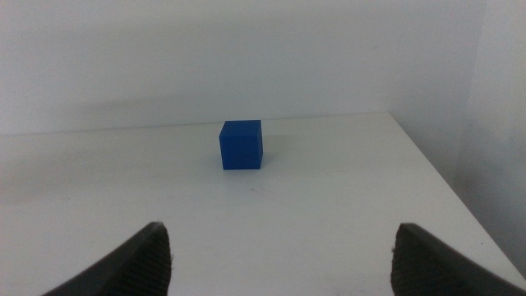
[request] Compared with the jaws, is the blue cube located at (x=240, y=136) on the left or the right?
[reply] Left, that's it.
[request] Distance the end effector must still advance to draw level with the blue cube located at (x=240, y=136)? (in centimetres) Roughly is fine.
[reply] The blue cube located at (x=240, y=136) is 34 centimetres ahead.
